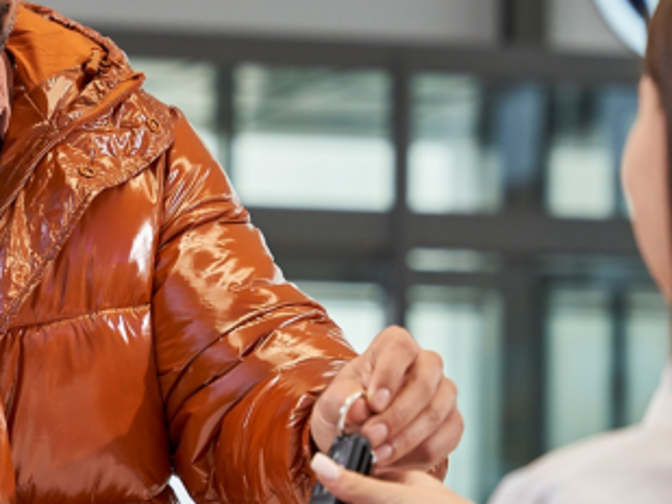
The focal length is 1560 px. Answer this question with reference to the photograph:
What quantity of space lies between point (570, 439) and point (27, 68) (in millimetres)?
5516

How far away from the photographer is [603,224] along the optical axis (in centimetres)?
689

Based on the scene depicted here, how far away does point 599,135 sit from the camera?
22.9ft

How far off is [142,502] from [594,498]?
102cm

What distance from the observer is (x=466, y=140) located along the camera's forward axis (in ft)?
22.3

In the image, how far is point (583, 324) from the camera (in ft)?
22.9

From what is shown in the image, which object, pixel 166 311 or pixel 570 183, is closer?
pixel 166 311

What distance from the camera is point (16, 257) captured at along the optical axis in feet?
5.37

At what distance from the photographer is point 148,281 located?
1.73 meters

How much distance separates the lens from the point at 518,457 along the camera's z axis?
6.90 m

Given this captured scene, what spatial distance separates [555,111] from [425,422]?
554 centimetres

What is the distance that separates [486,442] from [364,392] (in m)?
5.50

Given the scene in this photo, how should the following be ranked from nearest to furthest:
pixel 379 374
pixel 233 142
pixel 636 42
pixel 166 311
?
pixel 379 374 < pixel 166 311 < pixel 233 142 < pixel 636 42

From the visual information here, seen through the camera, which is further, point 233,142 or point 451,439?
point 233,142

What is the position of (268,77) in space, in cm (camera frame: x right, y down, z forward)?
(-28, -72, 640)

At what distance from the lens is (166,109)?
183 centimetres

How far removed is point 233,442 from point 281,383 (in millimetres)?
81

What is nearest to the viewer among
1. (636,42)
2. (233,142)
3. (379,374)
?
(379,374)

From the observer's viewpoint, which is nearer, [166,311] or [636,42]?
[166,311]

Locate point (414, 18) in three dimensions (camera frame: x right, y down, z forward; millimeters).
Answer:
(397, -1207, 8199)

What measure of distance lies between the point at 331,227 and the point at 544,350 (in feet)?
3.75

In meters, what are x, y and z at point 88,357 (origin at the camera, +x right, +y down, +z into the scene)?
(-0.27, 0.11, 1.66)

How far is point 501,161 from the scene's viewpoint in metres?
6.82
